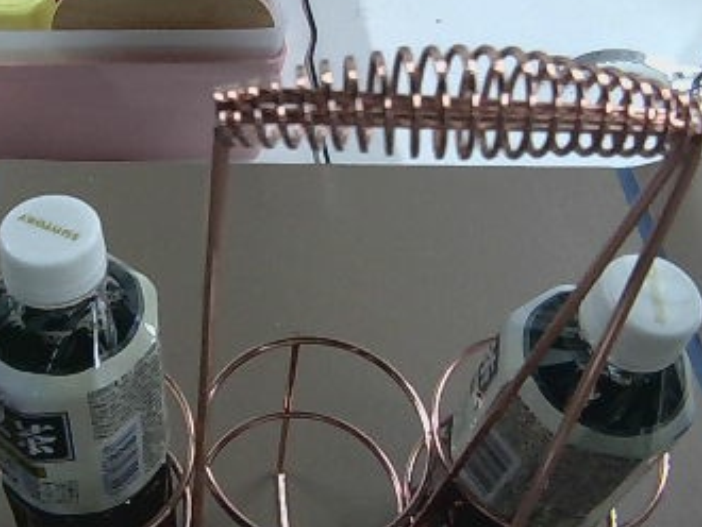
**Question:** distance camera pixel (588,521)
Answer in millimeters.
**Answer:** 350 mm.

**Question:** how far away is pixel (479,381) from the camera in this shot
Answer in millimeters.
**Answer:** 350 mm.

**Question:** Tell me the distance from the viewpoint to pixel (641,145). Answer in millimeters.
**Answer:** 188 mm.

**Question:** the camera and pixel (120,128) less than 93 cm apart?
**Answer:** Yes.

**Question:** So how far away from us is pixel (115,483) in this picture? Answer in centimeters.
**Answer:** 33 cm.

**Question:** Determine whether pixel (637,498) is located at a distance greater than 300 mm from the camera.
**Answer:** Yes.

